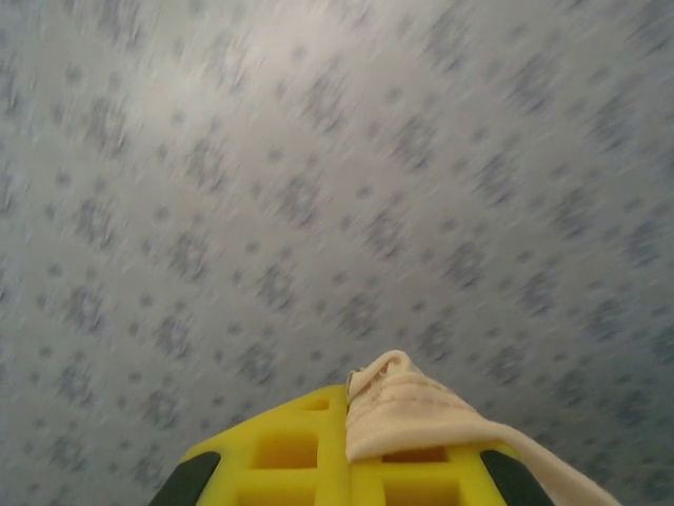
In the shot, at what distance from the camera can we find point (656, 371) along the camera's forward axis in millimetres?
461

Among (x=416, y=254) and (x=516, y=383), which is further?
(x=516, y=383)

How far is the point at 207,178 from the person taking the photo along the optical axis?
367 millimetres

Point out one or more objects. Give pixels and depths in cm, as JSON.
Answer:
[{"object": "t-shirt", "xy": [404, 411], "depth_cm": 7.1}]

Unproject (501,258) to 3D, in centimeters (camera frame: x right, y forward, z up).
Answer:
(15.8, 40.8, -0.5)

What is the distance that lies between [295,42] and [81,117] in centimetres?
19.0

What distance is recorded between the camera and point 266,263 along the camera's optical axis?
393 mm

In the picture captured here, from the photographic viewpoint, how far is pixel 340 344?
0.424 m

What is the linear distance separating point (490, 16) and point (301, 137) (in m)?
0.188

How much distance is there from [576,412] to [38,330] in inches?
22.81

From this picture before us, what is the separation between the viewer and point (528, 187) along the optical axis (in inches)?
15.29

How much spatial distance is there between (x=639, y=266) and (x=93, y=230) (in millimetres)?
536

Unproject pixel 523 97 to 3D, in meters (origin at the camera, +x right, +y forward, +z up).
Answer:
(0.161, 0.364, 0.138)

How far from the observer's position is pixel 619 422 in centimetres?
47.9

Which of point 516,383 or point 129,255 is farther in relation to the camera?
point 516,383

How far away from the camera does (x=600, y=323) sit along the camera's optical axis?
438 mm

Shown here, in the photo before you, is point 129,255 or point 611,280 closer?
point 129,255

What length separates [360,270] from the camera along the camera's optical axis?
0.402 meters
